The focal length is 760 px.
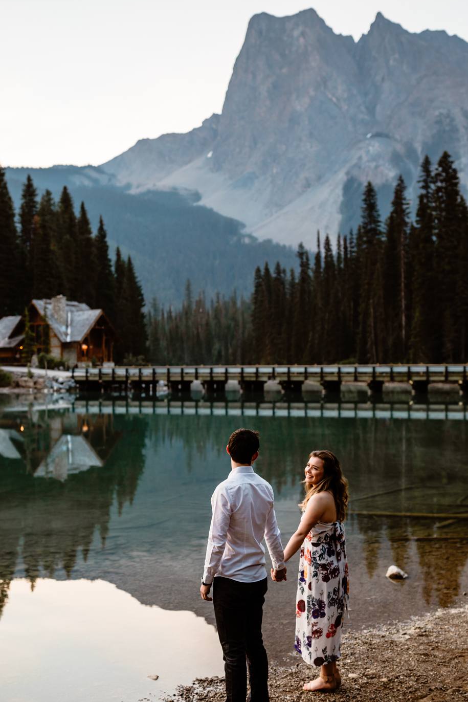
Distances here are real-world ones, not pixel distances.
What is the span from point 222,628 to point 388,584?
5.34 m

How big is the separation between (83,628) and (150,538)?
484 centimetres

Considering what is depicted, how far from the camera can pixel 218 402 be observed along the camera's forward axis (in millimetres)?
54222

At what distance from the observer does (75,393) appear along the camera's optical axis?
220 feet

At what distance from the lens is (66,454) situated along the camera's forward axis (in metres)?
26.8

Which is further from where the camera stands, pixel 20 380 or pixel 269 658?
pixel 20 380

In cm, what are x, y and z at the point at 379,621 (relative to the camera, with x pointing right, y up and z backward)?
(160, -297, -821)

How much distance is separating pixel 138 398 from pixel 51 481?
38.8 m

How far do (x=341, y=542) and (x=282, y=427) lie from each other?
2970 centimetres

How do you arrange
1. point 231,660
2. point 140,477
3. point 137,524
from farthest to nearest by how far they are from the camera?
point 140,477 > point 137,524 > point 231,660

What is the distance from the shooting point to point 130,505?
16917 millimetres

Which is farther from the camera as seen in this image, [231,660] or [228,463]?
[228,463]

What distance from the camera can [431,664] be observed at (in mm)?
6461

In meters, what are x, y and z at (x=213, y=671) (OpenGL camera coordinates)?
(-0.20, -2.99, -6.95)

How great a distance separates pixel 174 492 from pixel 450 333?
56.0 metres

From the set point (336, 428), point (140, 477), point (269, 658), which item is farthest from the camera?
point (336, 428)

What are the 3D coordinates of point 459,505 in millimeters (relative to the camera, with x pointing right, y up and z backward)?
(4741, -3255, -15770)

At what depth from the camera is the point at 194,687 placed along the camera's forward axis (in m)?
6.49

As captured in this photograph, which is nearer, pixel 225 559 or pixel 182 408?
pixel 225 559

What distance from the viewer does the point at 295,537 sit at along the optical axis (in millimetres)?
5393

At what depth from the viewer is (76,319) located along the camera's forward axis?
80.0 meters

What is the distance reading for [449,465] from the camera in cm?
2214

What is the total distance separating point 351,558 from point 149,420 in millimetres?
30856
